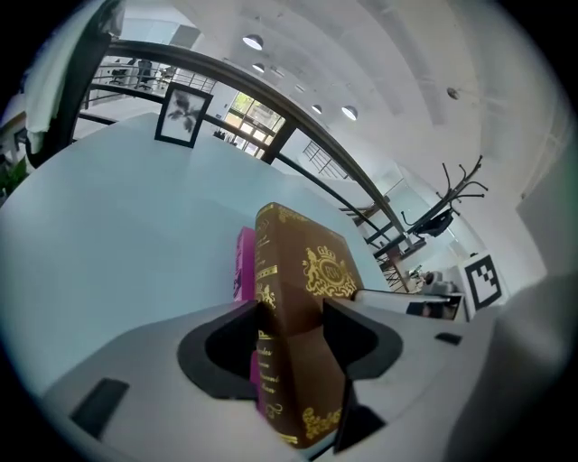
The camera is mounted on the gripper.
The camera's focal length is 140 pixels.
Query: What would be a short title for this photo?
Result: Gripper at an ornate book
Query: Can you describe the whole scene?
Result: A fisheye view shows a gripper with black fingertips around a brown book with gold decoration, with a pink item beside it and a pale blue surface behind. Farther back are a black-framed picture, dark railings, a coat stand with a dark item hanging on it, and a black-and-white square marker. The room has a high white ceiling with round lights.
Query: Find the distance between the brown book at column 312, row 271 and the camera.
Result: It's roughly 13.2cm from the lens.
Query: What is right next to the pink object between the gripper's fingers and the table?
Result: A brown book with gold decoration is right next to it.
